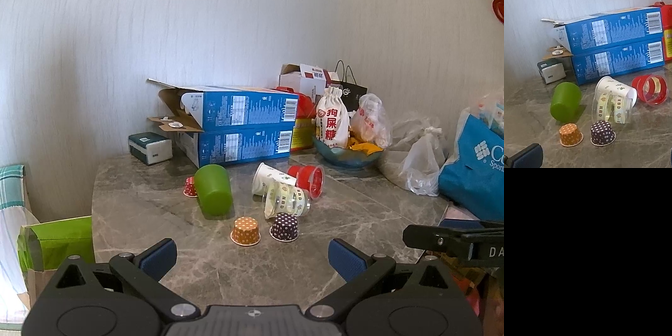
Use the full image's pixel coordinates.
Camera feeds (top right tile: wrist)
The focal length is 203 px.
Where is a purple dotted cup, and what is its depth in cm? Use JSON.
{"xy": [602, 133], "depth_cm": 36.4}
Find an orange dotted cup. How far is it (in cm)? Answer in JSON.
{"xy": [571, 135], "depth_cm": 38.1}
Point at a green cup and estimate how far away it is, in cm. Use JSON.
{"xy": [565, 102], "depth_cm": 45.4}
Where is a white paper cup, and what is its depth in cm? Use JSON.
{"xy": [616, 88], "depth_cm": 44.9}
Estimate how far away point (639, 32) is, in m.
0.620
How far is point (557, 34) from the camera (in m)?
0.579
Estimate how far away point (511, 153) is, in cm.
39.7
